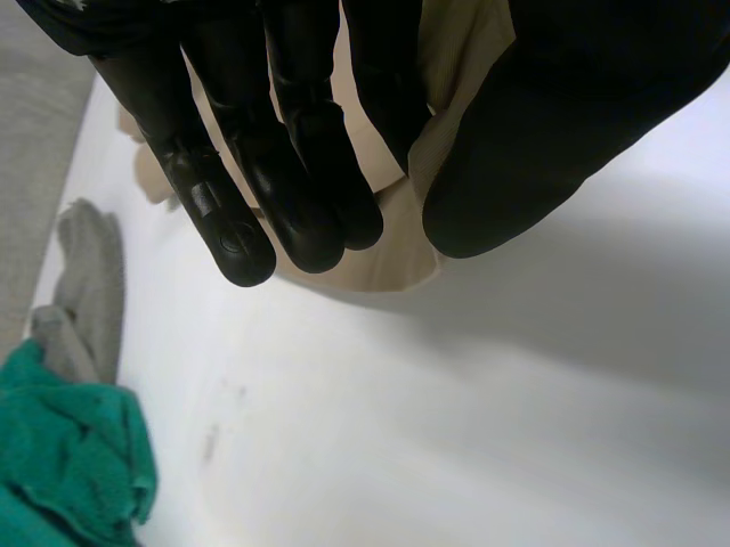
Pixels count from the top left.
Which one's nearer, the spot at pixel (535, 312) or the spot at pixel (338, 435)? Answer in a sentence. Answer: The spot at pixel (535, 312) is closest.
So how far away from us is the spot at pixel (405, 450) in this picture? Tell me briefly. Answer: Roughly 210 mm from the viewpoint.
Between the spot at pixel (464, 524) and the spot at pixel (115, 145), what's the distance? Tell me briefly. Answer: Best guess: 591 mm.
